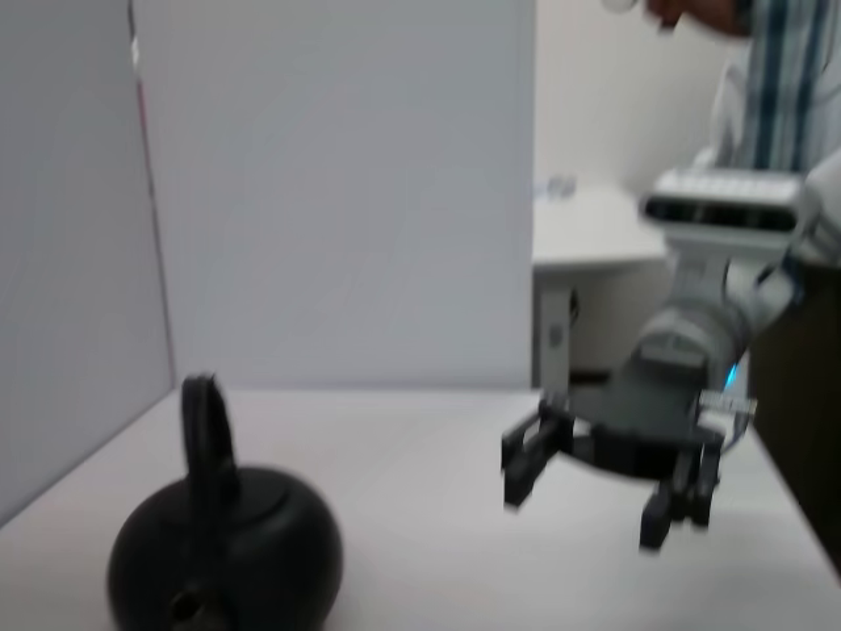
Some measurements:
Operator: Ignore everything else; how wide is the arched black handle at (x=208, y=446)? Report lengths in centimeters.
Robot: About 2.7 cm.
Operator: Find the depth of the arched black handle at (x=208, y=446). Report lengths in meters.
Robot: About 0.426 m.
